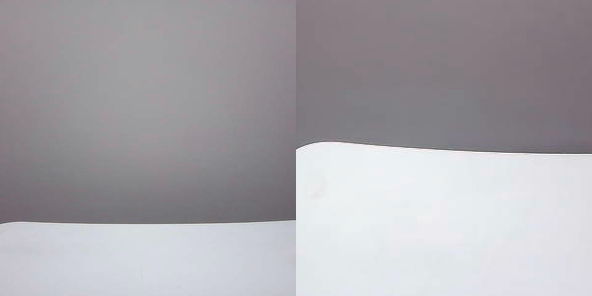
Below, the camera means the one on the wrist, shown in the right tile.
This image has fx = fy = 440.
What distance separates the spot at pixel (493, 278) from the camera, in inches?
Close to 14.1in.
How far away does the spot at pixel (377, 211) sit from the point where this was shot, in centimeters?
Roughly 39.9cm from the viewpoint.
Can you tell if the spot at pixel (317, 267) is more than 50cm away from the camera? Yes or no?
no
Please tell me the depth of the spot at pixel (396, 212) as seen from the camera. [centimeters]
That's 40.1cm.
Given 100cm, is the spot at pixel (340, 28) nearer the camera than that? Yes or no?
yes
